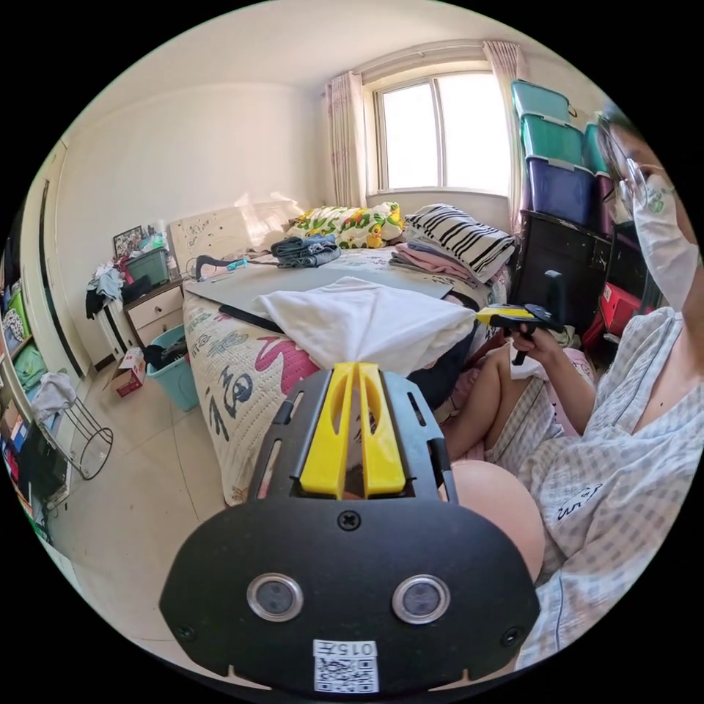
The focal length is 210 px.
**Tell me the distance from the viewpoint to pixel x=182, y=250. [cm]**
about 181.2 centimetres

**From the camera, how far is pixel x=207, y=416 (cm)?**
about 31.8 centimetres

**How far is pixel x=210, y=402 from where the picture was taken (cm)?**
about 31.9 centimetres

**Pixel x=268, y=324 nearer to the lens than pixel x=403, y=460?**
no

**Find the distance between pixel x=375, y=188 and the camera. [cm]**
about 237.8 centimetres

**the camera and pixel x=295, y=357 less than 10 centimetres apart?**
no

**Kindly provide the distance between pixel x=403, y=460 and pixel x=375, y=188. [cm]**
about 341.2 centimetres

